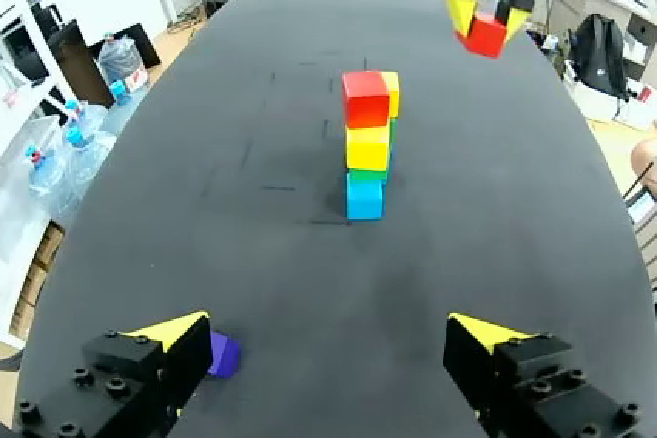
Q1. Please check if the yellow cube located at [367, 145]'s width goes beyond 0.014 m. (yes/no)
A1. yes

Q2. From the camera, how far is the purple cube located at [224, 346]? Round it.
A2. about 0.20 m

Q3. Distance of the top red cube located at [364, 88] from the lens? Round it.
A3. about 0.21 m

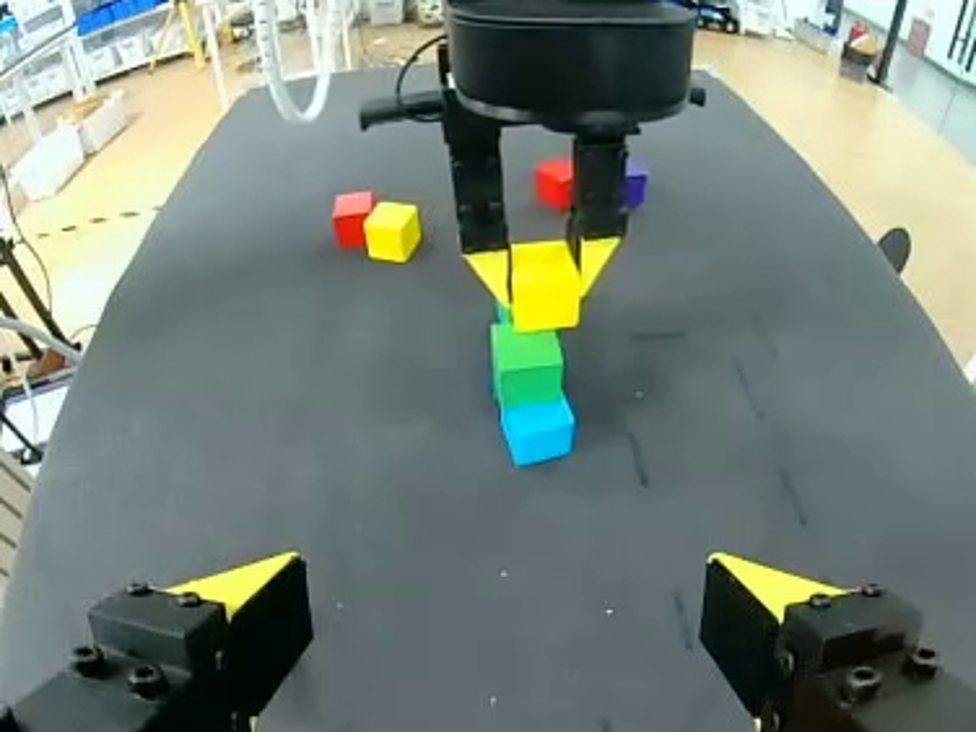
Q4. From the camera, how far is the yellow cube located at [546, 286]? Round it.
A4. about 0.25 m

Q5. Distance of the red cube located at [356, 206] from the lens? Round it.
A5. about 0.38 m

